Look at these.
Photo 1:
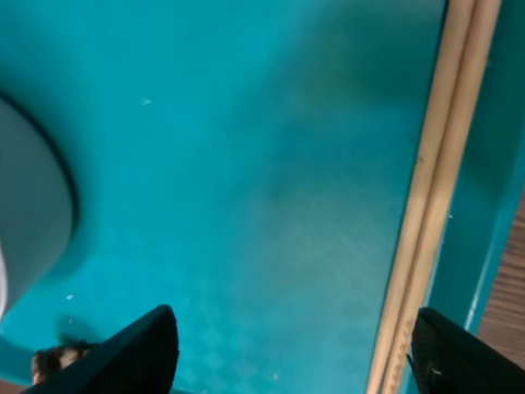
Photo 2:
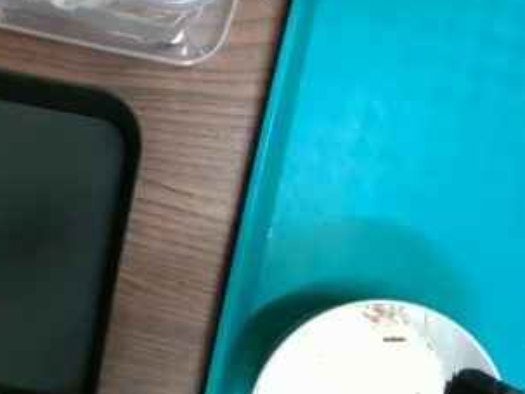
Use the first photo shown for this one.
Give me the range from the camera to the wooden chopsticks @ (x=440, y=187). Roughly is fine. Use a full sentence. Looking through the camera, the wooden chopsticks @ (x=440, y=187) is about 12 cm away.
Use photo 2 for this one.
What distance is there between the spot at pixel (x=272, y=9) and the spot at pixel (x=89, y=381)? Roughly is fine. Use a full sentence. The Euclidean distance from the spot at pixel (x=272, y=9) to the spot at pixel (x=89, y=381) measures 22 cm.
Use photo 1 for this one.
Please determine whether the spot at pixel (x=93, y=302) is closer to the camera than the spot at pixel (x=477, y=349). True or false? False
